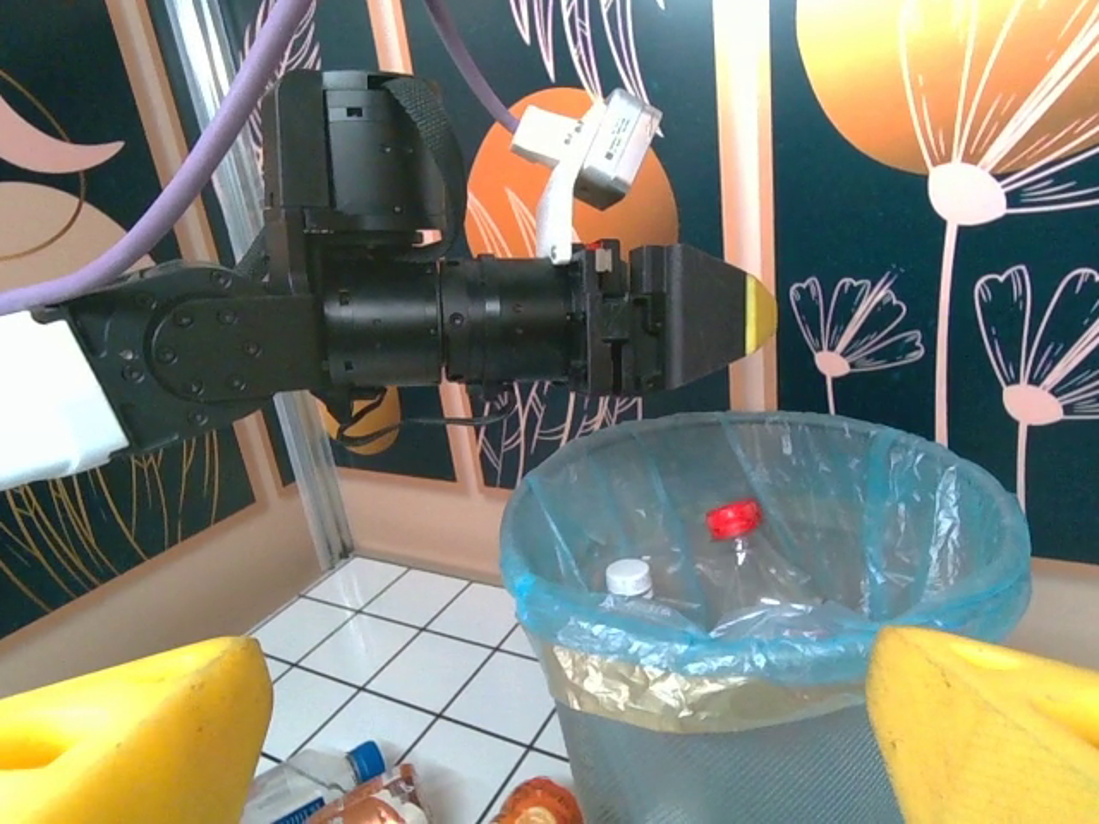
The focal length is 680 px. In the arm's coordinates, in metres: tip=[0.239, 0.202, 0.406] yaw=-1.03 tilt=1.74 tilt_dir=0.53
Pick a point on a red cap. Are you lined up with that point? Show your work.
Red cap: pixel (734, 519)
Where the gripper would land if lowered vertically: below the picture
Offset right in the picture ~ 0.101 m
Offset up in the picture ~ 0.357 m
Picture right, in the arm's axes = (cos(yaw), sin(yaw)) = (cos(-1.03), sin(-1.03)) = (0.515, -0.857)
Picture up, in the arm's axes = (-sin(yaw), cos(yaw)) = (0.857, 0.515)
Move = offset right * picture right + offset up * picture up = 0.101 * (0.515, -0.857) + 0.357 * (0.857, 0.515) = (0.358, 0.097) m
New position = tip + move = (0.239, 0.202) + (0.358, 0.097) = (0.597, 0.299) m
Length of the move = sqrt(0.358**2 + 0.097**2) = 0.371 m
Lined up (within 0.02 m)? 0.371 >= 0.02, so no
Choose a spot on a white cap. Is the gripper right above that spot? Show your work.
White cap: pixel (627, 575)
Where the gripper would land if lowered vertically: below the picture
Offset right in the picture ~ 0.021 m
Offset up in the picture ~ 0.307 m
Picture right, in the arm's axes = (cos(yaw), sin(yaw)) = (cos(-1.03), sin(-1.03)) = (0.515, -0.857)
Picture up, in the arm's axes = (-sin(yaw), cos(yaw)) = (0.857, 0.515)
Move = offset right * picture right + offset up * picture up = 0.021 * (0.515, -0.857) + 0.307 * (0.857, 0.515) = (0.274, 0.140) m
New position = tip + move = (0.239, 0.202) + (0.274, 0.140) = (0.513, 0.342) m
Length of the move = sqrt(0.274**2 + 0.140**2) = 0.308 m
Lined up (within 0.02 m)? 0.308 >= 0.02, so no
